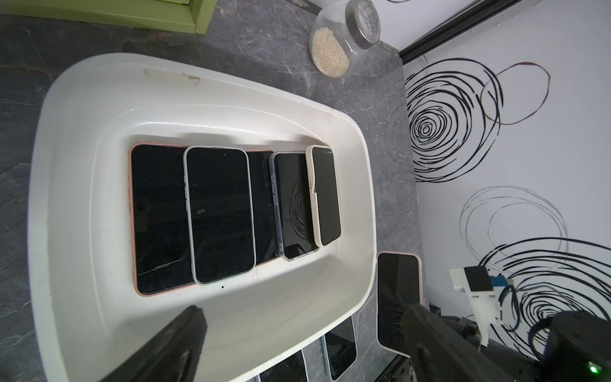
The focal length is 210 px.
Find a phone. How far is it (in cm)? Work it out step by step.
Location: (217, 174)
Edges: (187, 215), (252, 210)
Size in pixels = √((252 - 187)² + (215 - 210)²) = 65 px
True size ≈ 7.4 cm
Distance = focal length · true size / size in pixels = 210 · 7.4 / 65 = 23.9 cm
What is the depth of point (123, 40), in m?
0.227
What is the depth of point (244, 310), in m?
0.282
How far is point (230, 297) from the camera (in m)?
0.277
